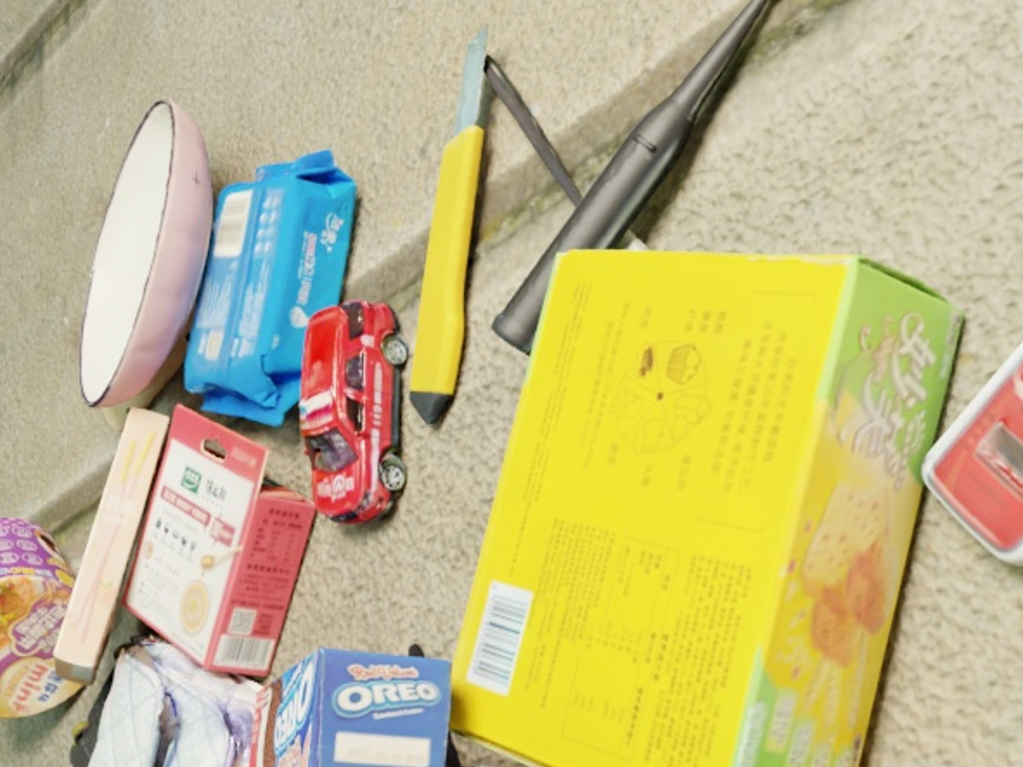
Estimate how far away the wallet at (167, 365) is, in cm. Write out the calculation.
Edges: (194, 304), (101, 414)
Real size ≈ 9.5 cm
Size in pixels = √((194 - 101)² + (414 - 304)²) = 144 px
Focal length ≈ 1590 px
Depth = focal length · real size / size in pixels = 1590 · 9.5 / 144 = 104.9 cm
